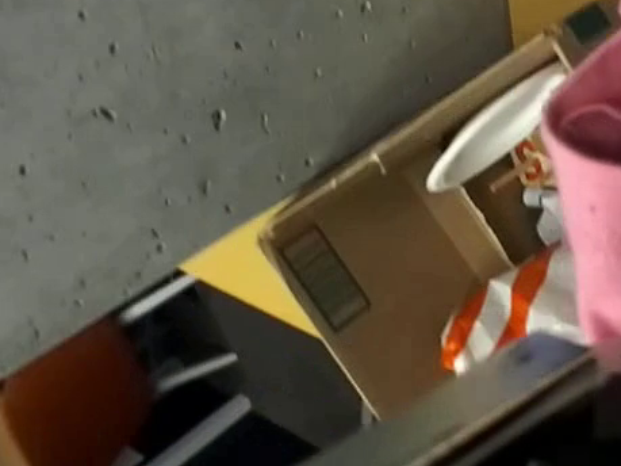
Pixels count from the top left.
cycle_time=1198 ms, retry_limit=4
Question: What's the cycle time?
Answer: 1198 ms

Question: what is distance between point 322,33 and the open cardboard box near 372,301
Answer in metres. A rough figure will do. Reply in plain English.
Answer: Best guess: 0.23 m.

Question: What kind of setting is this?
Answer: It looks like a cluttered indoor spot beside a pitted grey, concrete-like surface, with some yellow visible behind the box.

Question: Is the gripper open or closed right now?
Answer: Can't tell from this view

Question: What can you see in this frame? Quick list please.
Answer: A cardboard box with a white round dish-like item and an orange-and-white striped plastic item in it, a pitted grey surface, something pink at the right edge, and some dark and reddish-brown items at the lower left.

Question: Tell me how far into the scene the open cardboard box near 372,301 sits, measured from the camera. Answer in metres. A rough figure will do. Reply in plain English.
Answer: Roughly 0.83 m.

